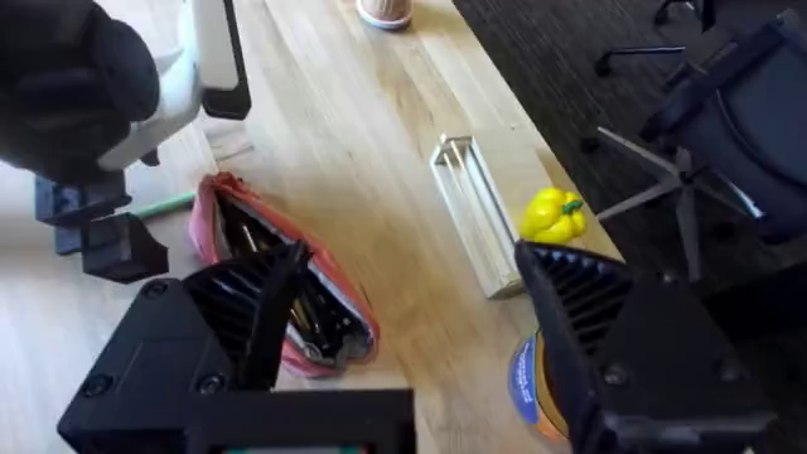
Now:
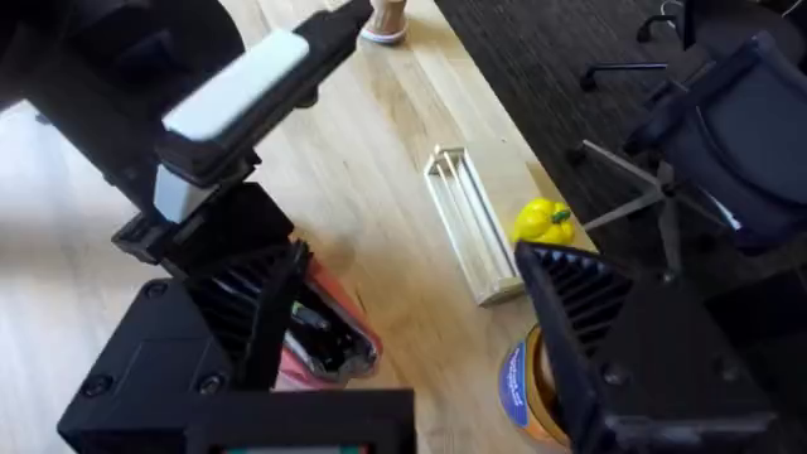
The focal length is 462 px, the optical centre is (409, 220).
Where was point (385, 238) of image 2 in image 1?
[390, 231]
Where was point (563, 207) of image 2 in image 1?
[574, 197]
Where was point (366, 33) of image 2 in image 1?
[369, 18]
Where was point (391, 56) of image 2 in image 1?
[396, 42]
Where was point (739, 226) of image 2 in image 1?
[760, 214]
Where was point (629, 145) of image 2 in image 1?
[646, 131]
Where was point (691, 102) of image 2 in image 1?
[711, 86]
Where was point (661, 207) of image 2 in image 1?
[678, 195]
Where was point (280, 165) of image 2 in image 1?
[283, 155]
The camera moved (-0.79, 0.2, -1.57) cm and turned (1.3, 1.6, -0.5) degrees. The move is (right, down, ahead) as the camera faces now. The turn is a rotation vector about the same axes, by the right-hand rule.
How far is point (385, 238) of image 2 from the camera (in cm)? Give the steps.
In image 1: (390, 231)
Lens distortion: small
With the camera's turn undone = (390, 231) rotated by (-1.3, -1.6, 0.5) degrees = (377, 241)
Parallax in x = 377 − 385 = -8 px, too small to triangulate
Depth by eye ≈ 54.3 cm
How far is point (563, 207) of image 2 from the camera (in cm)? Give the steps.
In image 1: (574, 197)
Lens distortion: small
With the camera's turn undone = (574, 197) rotated by (-1.3, -1.6, 0.5) degrees = (560, 209)
Parallax in x = 560 − 563 = -3 px, too small to triangulate
Depth by eye ≈ 48.5 cm
